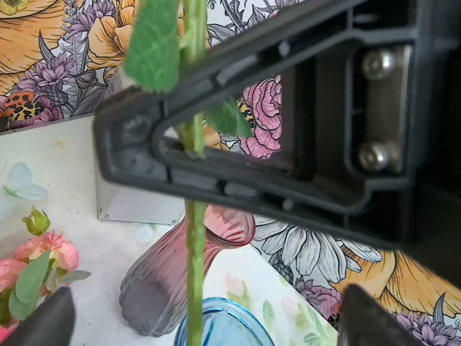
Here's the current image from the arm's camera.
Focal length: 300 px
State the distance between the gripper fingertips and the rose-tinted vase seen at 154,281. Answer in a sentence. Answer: The gap between the jaw tips and the rose-tinted vase seen at 154,281 is about 33.8 cm.
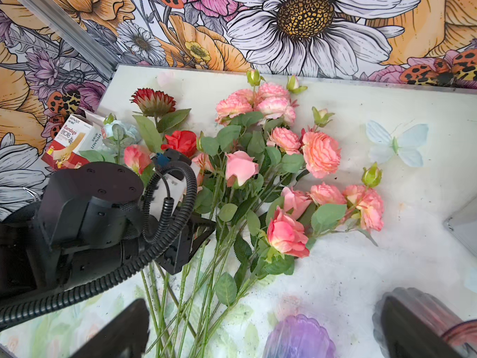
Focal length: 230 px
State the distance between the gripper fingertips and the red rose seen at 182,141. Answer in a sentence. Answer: The gap between the jaw tips and the red rose seen at 182,141 is about 45.0 cm.
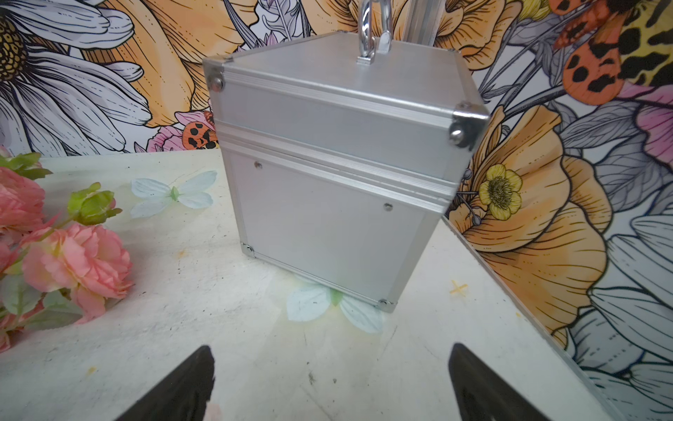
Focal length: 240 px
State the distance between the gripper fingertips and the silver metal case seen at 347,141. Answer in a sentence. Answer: The gap between the jaw tips and the silver metal case seen at 347,141 is about 10.0 cm.
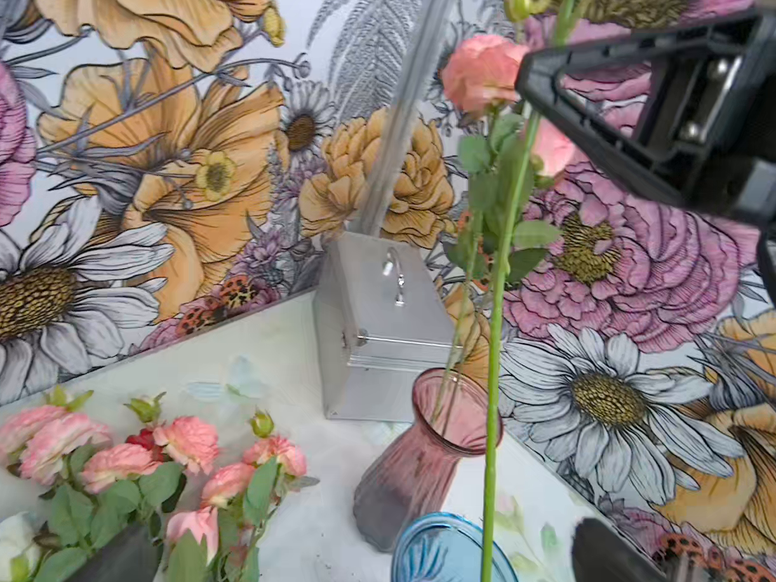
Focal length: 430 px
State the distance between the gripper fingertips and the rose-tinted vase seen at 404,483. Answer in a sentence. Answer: The gap between the jaw tips and the rose-tinted vase seen at 404,483 is about 39.8 cm.
